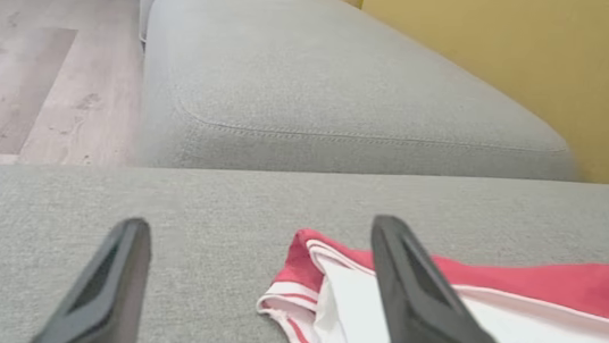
Q: Check which of the spot at x=176, y=203 and the spot at x=497, y=74 is farther from the camera.
A: When the spot at x=176, y=203 and the spot at x=497, y=74 are compared by camera distance, the farther is the spot at x=497, y=74.
Q: Can you estimate how far the spot at x=176, y=203 is from the spot at x=430, y=156?
A: From the spot at x=430, y=156 to the spot at x=176, y=203 it is 40.3 cm.
Q: depth of the spot at x=367, y=33
A: As far as I can tell, the spot at x=367, y=33 is 109.1 cm from the camera.
Q: I want to know how far the spot at x=130, y=253 is from the spot at x=232, y=232.
A: Taking depth into account, the spot at x=130, y=253 and the spot at x=232, y=232 are 23.1 cm apart.
